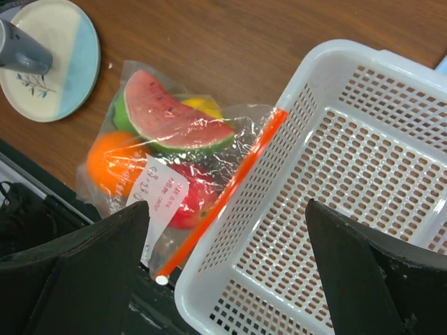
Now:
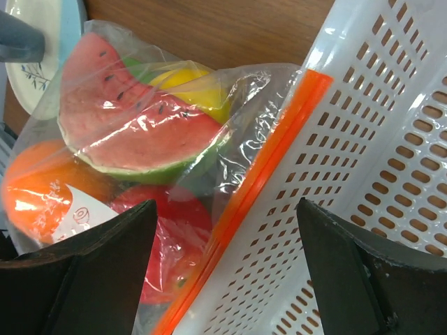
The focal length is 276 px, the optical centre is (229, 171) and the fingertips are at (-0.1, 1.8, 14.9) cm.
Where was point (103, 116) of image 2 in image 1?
[161, 119]
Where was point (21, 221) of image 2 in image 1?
[112, 174]
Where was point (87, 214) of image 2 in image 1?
[155, 171]
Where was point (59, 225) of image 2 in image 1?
[139, 177]
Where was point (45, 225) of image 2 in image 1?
[129, 177]
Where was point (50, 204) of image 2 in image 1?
[131, 165]
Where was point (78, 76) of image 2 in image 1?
[139, 95]
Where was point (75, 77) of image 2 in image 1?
[137, 96]
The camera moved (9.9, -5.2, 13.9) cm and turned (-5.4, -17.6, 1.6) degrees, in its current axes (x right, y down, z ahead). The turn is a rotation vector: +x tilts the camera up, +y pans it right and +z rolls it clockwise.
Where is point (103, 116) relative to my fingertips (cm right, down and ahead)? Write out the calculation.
In image 1: (161, 119)
Lens distortion: small
With the camera's turn undone = (161, 119) rotated by (5.4, 17.6, -1.6) degrees = (245, 94)
Disparity in x = 245 - 103 = 142 px
Pixels from centre = 245 - 229 = 16 px
Depth = (focal length × move right - pixels from centre × move ahead) / disparity = (276 × 9.9 - 16 × 13.9) / 142 = (2732.4 - 222.4) / 142 = 2510 / 142 = 17.7 cm
Right of the camera = (x - centre x) × depth / focal length = (103 - 229) × 17.7 / 276 = -8.1 cm
Down from the camera = (y - centre y) × depth / focal length = (116 - 171) × 17.7 / 276 = -3.5 cm
Offset = (right, down, depth) - fingertips = (-8.1, -3.5, 17.7) - (-0.1, 1.8, 14.9) = (-8.0, -5.3, 2.8) cm
If I closed now, would that point be between the fingertips? no
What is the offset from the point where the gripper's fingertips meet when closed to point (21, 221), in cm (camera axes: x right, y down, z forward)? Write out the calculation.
In image 1: (112, 174)
Lens distortion: small
With the camera's turn undone = (112, 174) rotated by (5.4, 17.6, -1.6) degrees = (203, 150)
Disparity in x = 203 - 21 = 182 px
Pixels from centre = 203 - 229 = -26 px
Depth = (focal length × move right - pixels from centre × move ahead) / disparity = (276 × 9.9 - (-26) × 13.9) / 182 = (2732.4 - (-361.4)) / 182 = 3093.8 / 182 = 17.0 cm
Right of the camera ≈ -13.0 cm
Down from the camera ≈ 3.1 cm
Offset = (right, down, depth) - fingertips = (-13.0, 3.1, 17.0) - (-0.1, 1.8, 14.9) = (-12.9, 1.3, 2.1) cm
If I closed now, would that point be between the fingertips? no
